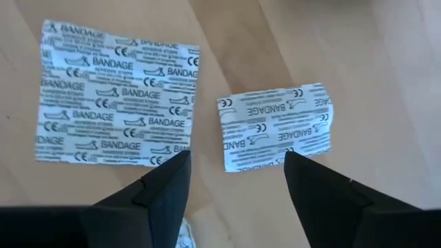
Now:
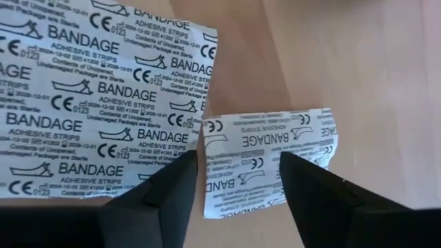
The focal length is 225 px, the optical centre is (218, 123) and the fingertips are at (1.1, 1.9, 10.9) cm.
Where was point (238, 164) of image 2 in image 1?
[246, 129]
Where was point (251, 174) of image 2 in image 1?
[257, 136]
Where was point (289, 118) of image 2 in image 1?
[284, 92]
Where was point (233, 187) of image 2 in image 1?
[244, 146]
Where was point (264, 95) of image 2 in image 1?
[268, 77]
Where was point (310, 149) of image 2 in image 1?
[306, 116]
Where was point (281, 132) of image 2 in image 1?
[278, 103]
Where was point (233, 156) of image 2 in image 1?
[241, 123]
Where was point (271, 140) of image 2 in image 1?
[270, 110]
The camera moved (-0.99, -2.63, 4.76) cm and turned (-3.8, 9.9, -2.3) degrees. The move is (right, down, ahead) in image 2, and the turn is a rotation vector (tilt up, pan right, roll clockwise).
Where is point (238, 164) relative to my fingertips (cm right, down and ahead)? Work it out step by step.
In image 1: (246, 129)
Lens distortion: small
Without the rotation = (246, 129) rotated by (3.8, -9.9, 2.3) degrees = (207, 114)
Disparity in y = 114 - 164 = -50 px
Pixels from centre = 114 - 123 = -9 px
Depth = (focal length * move down - pixels from centre * move ahead) / disparity = (225 * (-2.63) - (-9) * 4.76) / (-50) = (-591.75 - (-42.84)) / (-50) = -548.91 / (-50) = 11.0 cm
Right of the camera = (x - centre x) * depth / focal length = (238 - 218) * 11.0 / 225 = 1.0 cm
Down from the camera = (y - centre y) * depth / focal length = (164 - 123) * 11.0 / 225 = 2.0 cm
From the fingertips = (right, down, depth) - fingertips = (1.0, 2.0, 11.0) - (1.1, 1.9, 10.9) = (-0.1, 0.1, 0.1) cm
Between the fingers? yes
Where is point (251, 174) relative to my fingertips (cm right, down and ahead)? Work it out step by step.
In image 1: (257, 136)
Lens distortion: small
Without the rotation = (257, 136) rotated by (3.8, -9.9, 2.3) degrees = (217, 122)
Disparity in y = 122 - 174 = -52 px
Pixels from centre = 122 - 123 = -1 px
Depth = (focal length * move down - pixels from centre * move ahead) / disparity = (225 * (-2.63) - (-1) * 4.76) / (-52) = (-591.75 - (-4.76)) / (-52) = -586.99 / (-52) = 11.3 cm
Right of the camera = (x - centre x) * depth / focal length = (251 - 218) * 11.3 / 225 = 1.7 cm
Down from the camera = (y - centre y) * depth / focal length = (174 - 123) * 11.3 / 225 = 2.6 cm
From the fingertips = (right, down, depth) - fingertips = (1.7, 2.6, 11.3) - (1.1, 1.9, 10.9) = (0.6, 0.7, 0.4) cm
Between the fingers? yes
